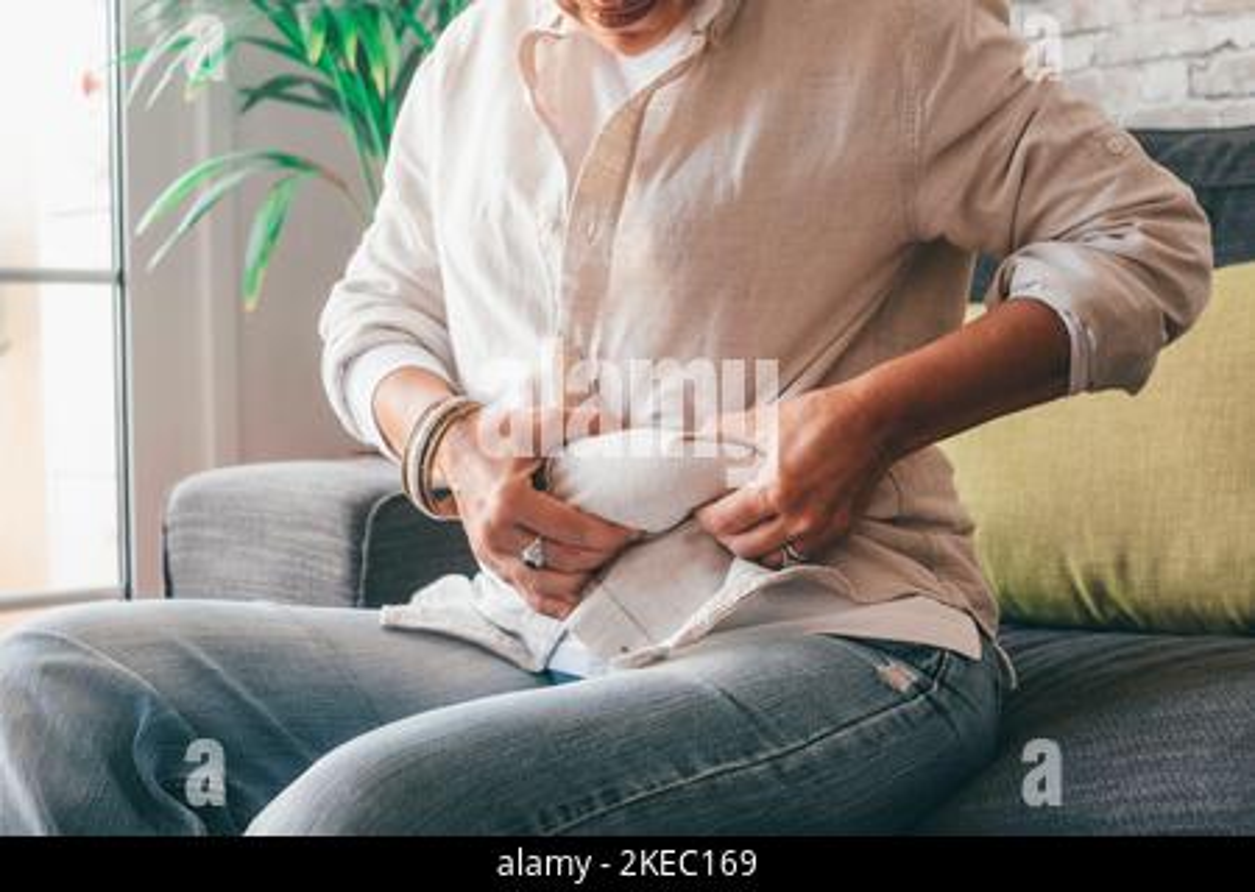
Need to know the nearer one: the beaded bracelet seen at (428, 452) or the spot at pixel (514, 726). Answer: the spot at pixel (514, 726)
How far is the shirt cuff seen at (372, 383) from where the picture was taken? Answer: ~1.64 meters
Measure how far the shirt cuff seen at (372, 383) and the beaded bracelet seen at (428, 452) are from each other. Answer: ~0.08 meters
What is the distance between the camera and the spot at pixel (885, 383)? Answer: ~1.46 meters
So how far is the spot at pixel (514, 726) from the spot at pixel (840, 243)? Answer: ~0.36 meters
